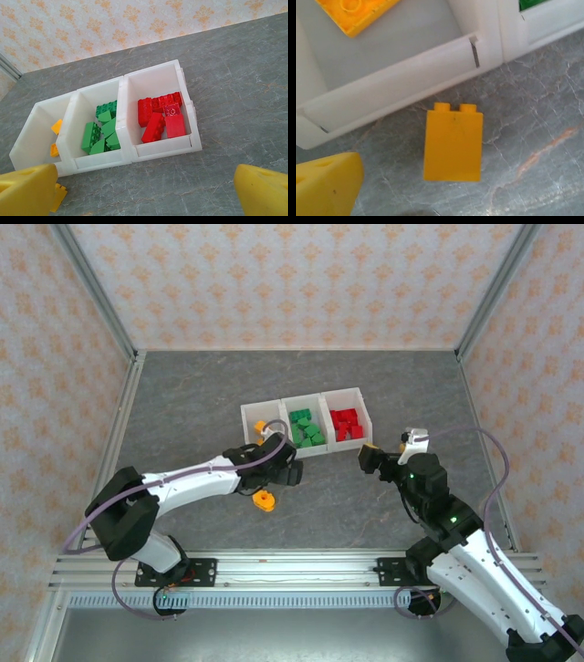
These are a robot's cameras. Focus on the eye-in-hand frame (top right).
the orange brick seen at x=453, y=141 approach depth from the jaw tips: 3.1 centimeters.
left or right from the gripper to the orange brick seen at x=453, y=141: Left.
